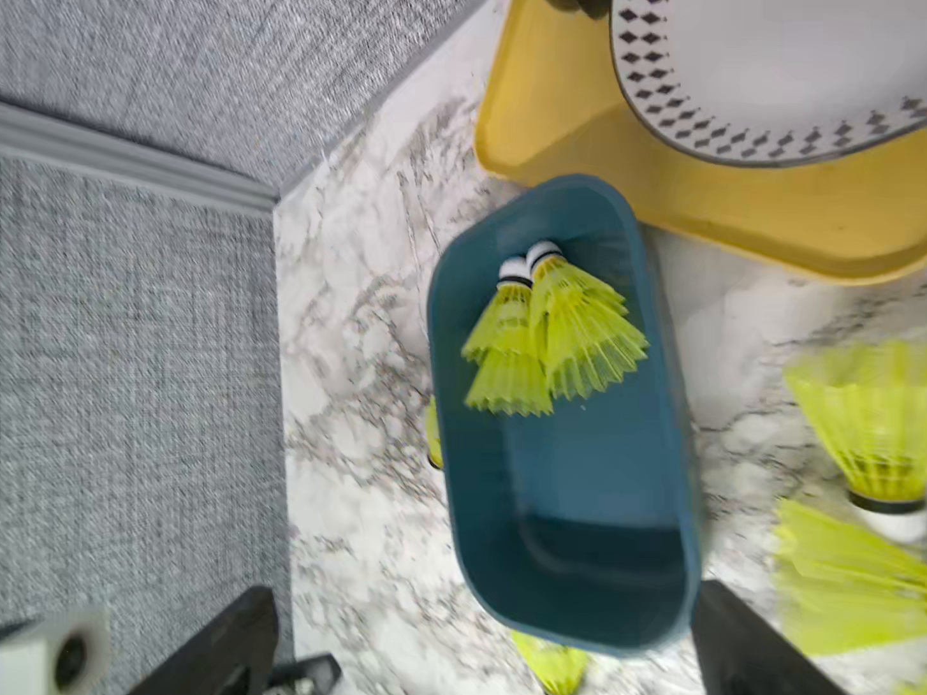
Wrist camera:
Horizontal side of the neon yellow shuttlecock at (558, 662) where the fingertips appear: left
The answer for where the neon yellow shuttlecock is vertically in the image relative to the teal storage box at (570, 490) is down.
Relative to the teal storage box at (570, 490), the gripper is on the left.
